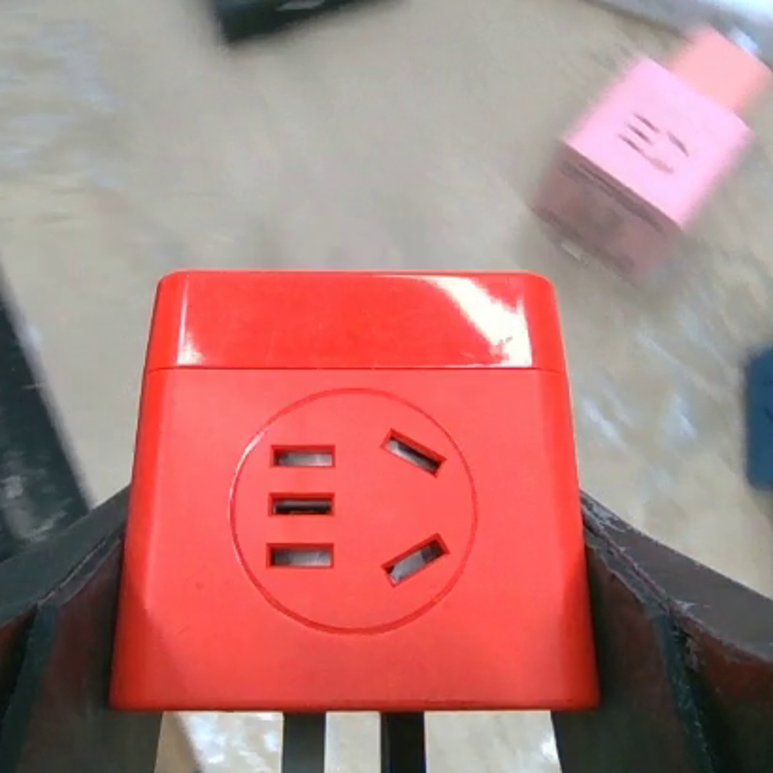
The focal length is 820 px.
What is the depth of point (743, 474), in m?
0.35
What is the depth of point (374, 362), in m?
0.11
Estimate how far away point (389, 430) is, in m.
0.11
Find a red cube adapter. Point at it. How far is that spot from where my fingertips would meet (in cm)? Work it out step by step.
Where the fingertips would meet: at (358, 494), depth ~ 14.8 cm
Red cube adapter: at (357, 574), depth ~ 10.3 cm
Forward = object depth - fingertip depth = 10.3 - 14.8 = -4.5 cm
Right of the fingertips ~ 0.0 cm
Down from the fingertips ~ 0.2 cm
Straight-line distance = sqrt(forward**2 + right**2 + down**2) = sqrt((-4.5)**2 + 0.0**2 + 0.2**2) = 4.5 cm
